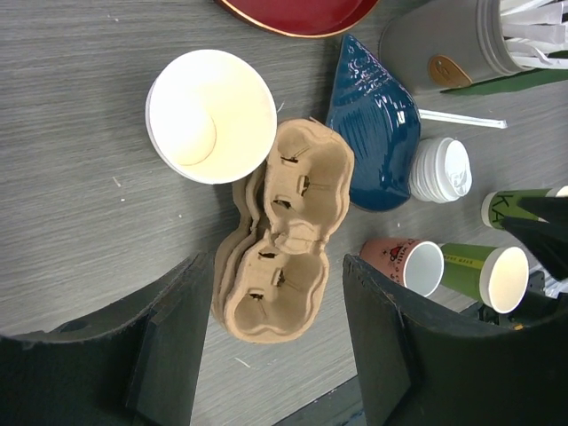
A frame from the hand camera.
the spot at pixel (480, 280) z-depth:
447 millimeters
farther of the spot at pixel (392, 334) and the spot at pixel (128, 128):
The spot at pixel (128, 128)
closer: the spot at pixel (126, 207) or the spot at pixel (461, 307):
The spot at pixel (126, 207)
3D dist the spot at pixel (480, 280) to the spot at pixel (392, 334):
432 millimeters
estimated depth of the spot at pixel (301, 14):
388 millimeters
